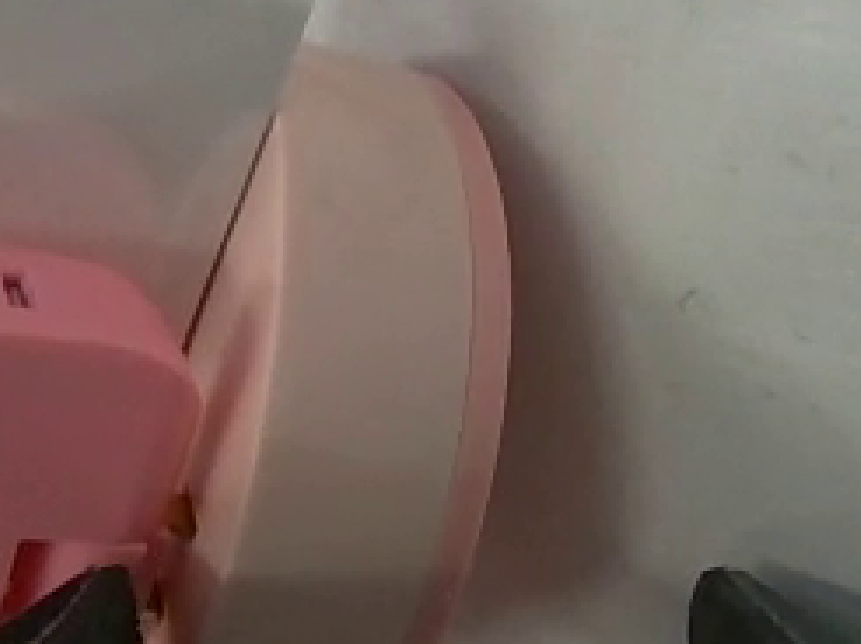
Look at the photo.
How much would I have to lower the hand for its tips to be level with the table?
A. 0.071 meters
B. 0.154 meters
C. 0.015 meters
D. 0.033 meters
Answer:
D
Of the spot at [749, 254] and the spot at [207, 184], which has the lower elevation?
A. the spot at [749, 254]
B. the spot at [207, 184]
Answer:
A
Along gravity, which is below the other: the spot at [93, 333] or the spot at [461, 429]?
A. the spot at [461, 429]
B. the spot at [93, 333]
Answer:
A
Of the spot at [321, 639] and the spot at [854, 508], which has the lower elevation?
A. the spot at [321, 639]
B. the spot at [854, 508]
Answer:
B
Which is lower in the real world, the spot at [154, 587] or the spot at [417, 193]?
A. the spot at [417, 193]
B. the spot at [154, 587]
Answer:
A
